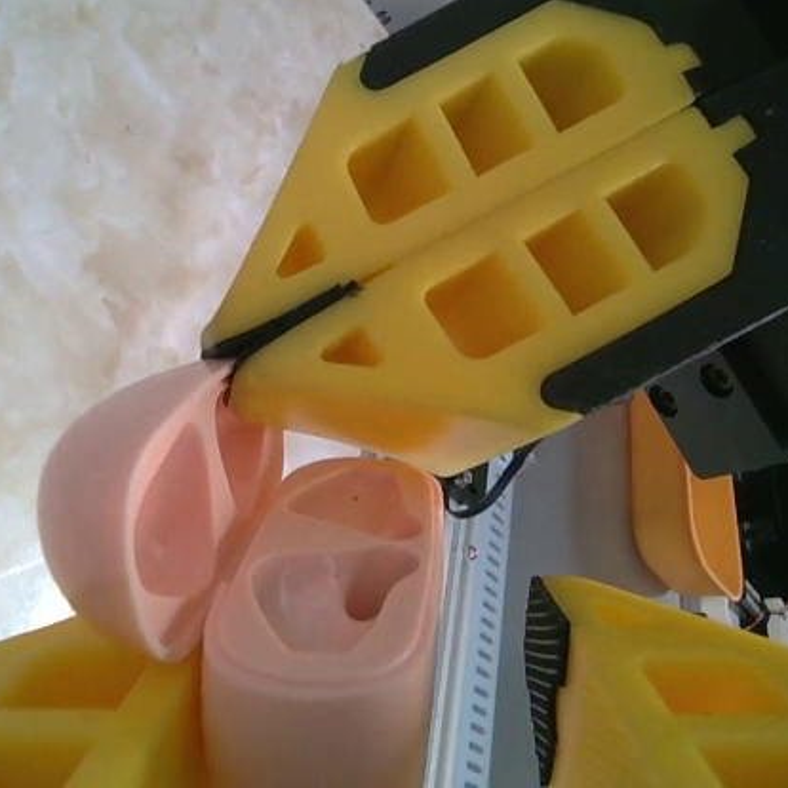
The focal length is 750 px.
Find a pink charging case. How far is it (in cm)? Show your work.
Position in the image: (318, 638)
Edge pixels: (53, 571), (443, 577)
Size in pixels = sqrt((443 - 53)^2 + (577 - 571)^2) = 390 px
True size ≈ 3.7 cm
Depth = focal length * true size / size in pixels = 750 * 3.7 / 390 = 7.1 cm
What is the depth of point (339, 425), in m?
0.092
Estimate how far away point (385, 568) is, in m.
0.076
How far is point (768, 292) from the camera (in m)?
0.083
